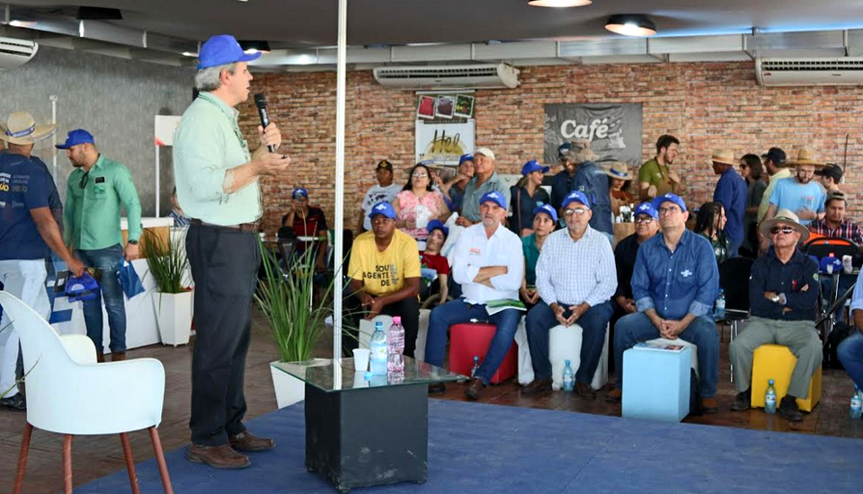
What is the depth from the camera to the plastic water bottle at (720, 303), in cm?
723.8
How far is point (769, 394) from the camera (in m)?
5.910
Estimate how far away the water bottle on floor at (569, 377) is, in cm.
651.2
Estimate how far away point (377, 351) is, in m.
4.172
